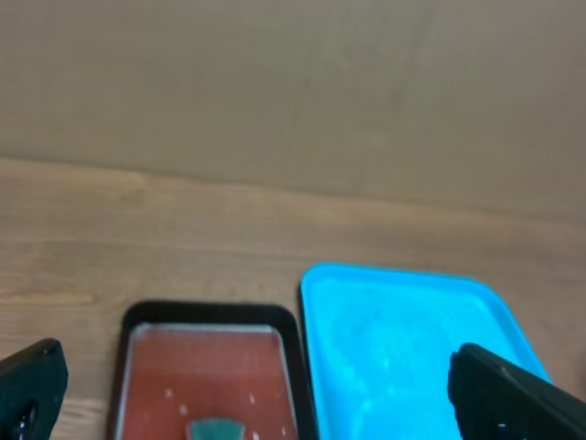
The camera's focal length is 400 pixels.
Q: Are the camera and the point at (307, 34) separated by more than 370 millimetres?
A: Yes
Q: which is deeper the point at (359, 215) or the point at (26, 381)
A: The point at (359, 215)
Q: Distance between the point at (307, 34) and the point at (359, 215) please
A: 301 millimetres
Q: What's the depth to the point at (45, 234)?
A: 490 millimetres
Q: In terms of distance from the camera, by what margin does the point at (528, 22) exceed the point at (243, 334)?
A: 122 millimetres
